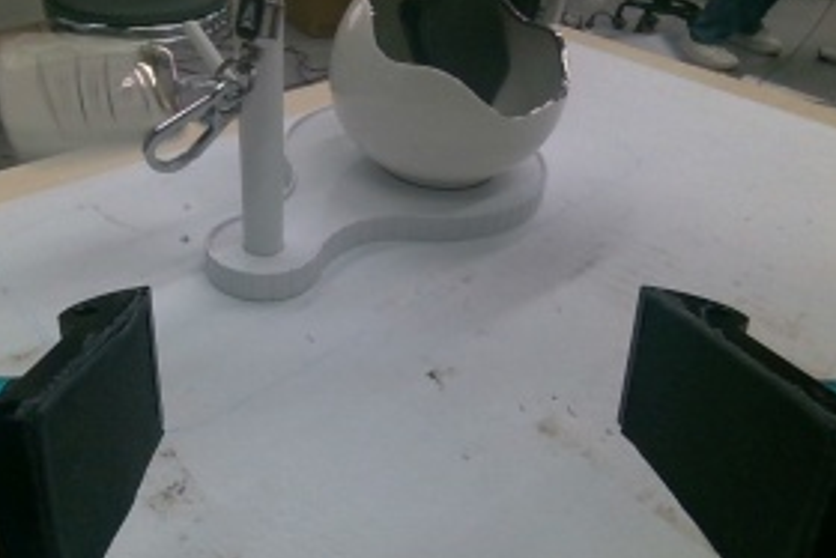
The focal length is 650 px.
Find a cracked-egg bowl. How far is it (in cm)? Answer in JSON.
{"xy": [449, 96], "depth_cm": 31.8}
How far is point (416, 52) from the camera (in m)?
0.320
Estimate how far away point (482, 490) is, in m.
0.239
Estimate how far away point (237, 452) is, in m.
0.246
